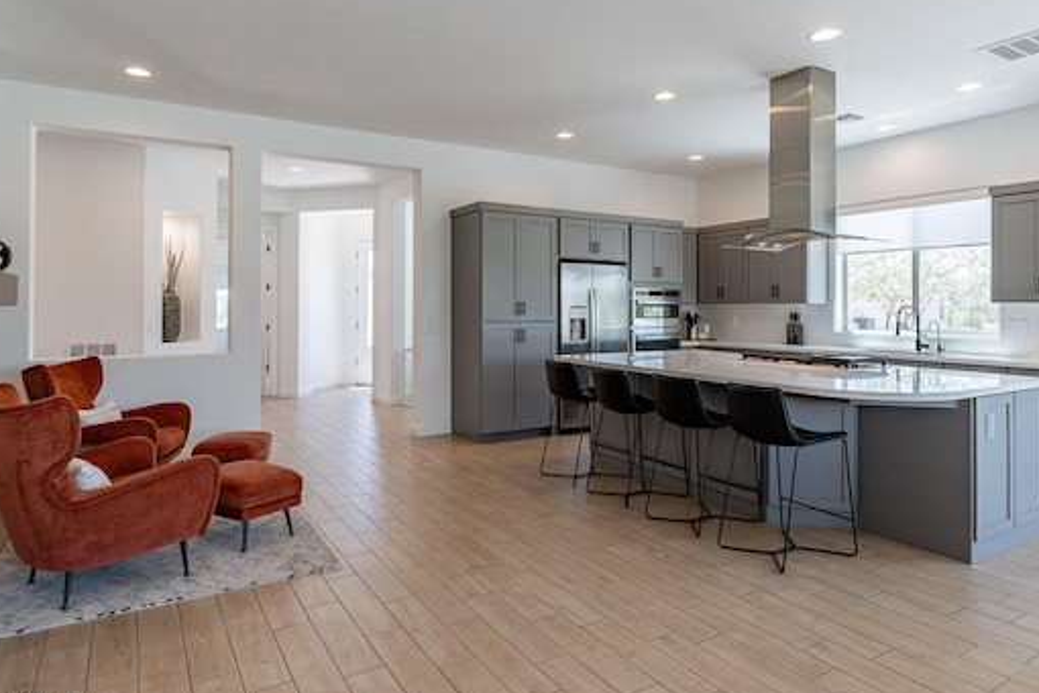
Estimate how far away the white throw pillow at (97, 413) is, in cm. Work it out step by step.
Endpoints: (80, 419), (120, 411)
Actual span ≈ 27.3 cm
Span in the image = √((120 − 80)² + (419 − 411)²) = 41 px
Focal length ≈ 680 px
Distance = focal length × actual span ÷ span in the image = 680 × 27.3 ÷ 41 = 452.8 cm
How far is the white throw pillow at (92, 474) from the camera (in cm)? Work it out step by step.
Endpoints: (69, 475), (107, 475)
Actual span ≈ 17.8 cm
Span in the image = 107 − 69 = 38 px
Distance = focal length × actual span ÷ span in the image = 680 × 17.8 ÷ 38 = 318.5 cm
